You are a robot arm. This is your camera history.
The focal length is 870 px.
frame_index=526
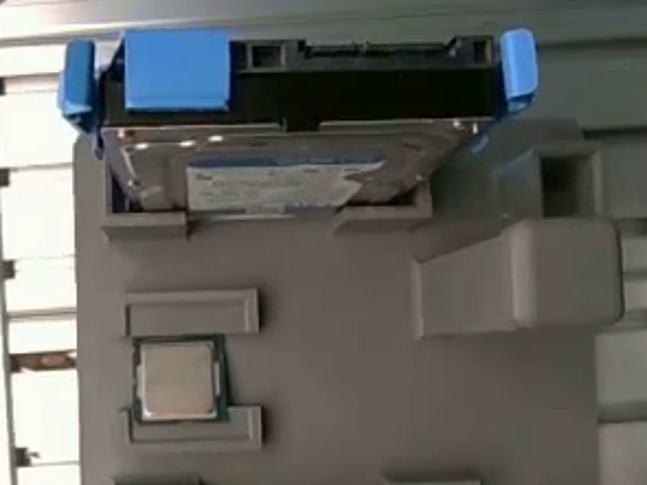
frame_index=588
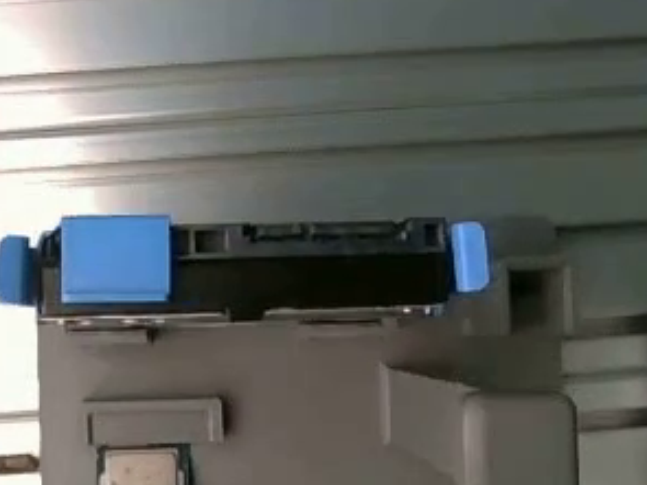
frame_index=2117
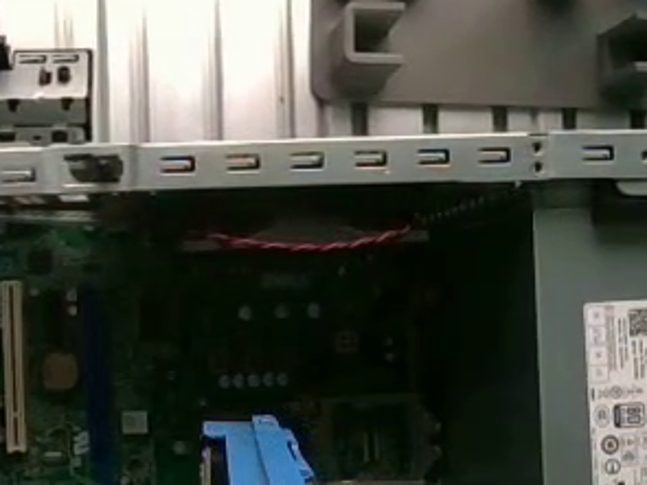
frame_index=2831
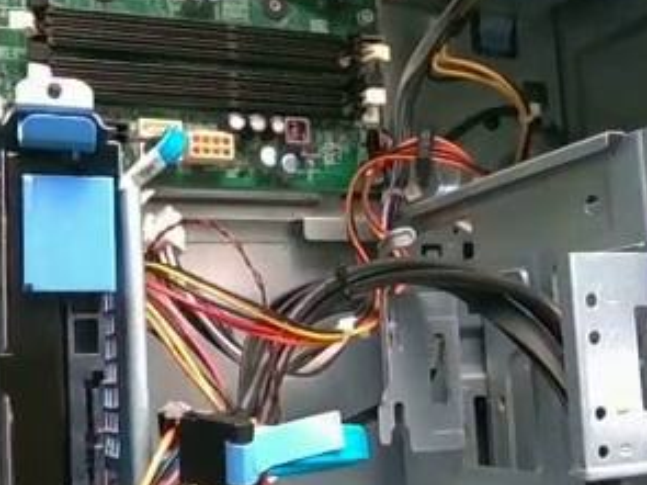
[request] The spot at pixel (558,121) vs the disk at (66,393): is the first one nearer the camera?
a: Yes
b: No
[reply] b
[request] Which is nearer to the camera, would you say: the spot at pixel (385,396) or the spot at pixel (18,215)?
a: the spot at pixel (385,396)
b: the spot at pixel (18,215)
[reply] b
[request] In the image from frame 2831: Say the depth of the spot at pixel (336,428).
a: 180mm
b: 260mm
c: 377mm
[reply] a
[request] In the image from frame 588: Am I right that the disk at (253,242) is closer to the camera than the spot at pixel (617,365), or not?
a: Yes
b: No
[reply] a
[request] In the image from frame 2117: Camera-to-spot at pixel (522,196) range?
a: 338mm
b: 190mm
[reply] a
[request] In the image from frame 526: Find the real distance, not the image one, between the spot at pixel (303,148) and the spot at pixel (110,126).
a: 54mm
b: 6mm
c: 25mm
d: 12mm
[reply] a
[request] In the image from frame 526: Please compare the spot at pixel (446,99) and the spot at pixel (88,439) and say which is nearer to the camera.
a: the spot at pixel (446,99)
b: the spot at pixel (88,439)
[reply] a
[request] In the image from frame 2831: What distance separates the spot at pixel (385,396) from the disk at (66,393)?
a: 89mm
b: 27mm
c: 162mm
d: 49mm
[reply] c
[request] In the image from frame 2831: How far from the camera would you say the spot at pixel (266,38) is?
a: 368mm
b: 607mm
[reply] a
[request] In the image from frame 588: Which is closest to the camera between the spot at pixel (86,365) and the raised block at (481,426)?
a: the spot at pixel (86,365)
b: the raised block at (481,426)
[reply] b
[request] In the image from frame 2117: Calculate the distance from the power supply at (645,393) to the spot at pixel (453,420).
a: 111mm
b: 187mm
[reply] a
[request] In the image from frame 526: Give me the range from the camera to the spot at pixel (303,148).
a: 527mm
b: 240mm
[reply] b
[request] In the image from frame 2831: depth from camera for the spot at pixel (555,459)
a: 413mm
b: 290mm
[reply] b
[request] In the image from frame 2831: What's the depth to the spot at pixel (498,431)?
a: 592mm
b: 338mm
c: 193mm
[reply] b
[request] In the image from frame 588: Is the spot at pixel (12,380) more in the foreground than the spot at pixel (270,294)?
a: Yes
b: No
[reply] b
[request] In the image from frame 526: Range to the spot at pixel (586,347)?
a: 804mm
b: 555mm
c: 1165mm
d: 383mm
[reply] d
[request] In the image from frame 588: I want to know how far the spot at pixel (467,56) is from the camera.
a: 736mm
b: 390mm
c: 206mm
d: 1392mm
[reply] b
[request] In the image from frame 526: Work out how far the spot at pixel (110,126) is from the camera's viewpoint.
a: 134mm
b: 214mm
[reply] b
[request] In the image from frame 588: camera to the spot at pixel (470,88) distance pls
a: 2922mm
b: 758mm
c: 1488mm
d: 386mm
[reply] d
